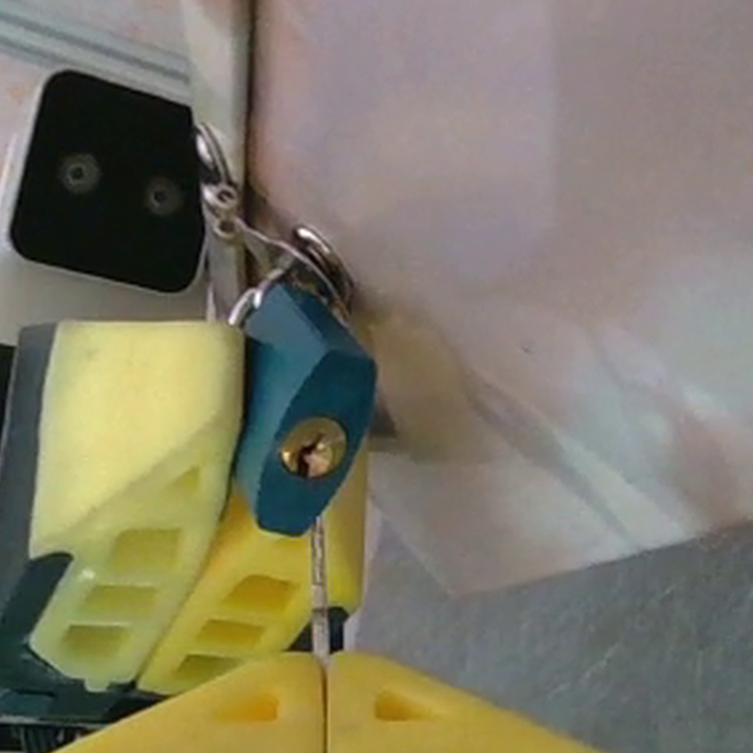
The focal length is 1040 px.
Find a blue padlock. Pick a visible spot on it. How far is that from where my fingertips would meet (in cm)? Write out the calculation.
Where the fingertips would meet: at (337, 707), depth ≈ 9.3 cm
Blue padlock: at (307, 365), depth ≈ 11.9 cm
Ahead = object depth - fingertip depth = 11.9 - 9.3 = 2.6 cm
Right of the fingertips ≈ -0.3 cm
Down from the fingertips ≈ -2.9 cm
Total distance = √(ahead² + right² + down²) = √(2.6² + (-0.3)² + (-2.9)²) = 3.9 cm
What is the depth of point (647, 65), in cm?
7.4
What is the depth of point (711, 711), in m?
0.301
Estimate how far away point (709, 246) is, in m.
0.080
